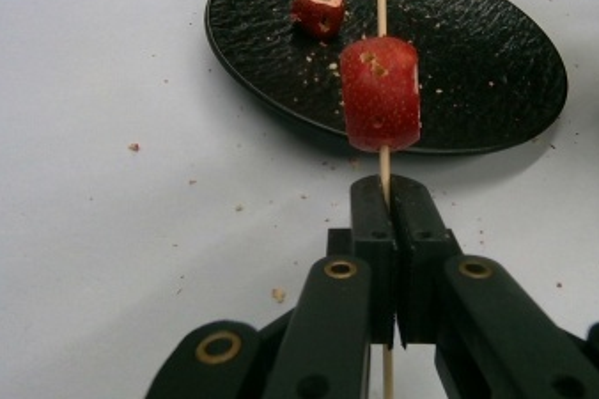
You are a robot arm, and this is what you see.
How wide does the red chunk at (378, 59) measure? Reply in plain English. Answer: Approximately 1.7 cm.
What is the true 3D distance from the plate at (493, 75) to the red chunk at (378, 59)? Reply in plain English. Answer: Roughly 17.0 cm.
